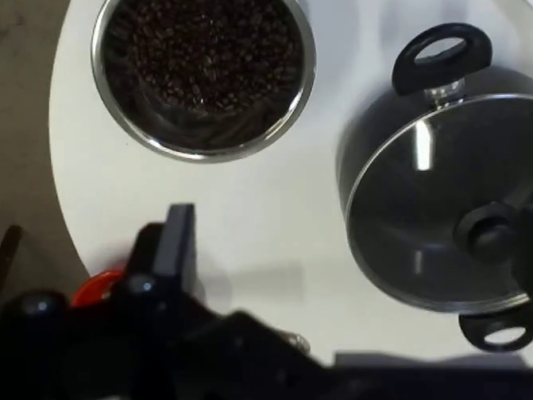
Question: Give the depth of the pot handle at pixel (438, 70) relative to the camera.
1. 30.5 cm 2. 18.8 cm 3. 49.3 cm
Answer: 3

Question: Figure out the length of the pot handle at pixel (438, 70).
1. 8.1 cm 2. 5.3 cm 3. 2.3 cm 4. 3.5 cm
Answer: 1

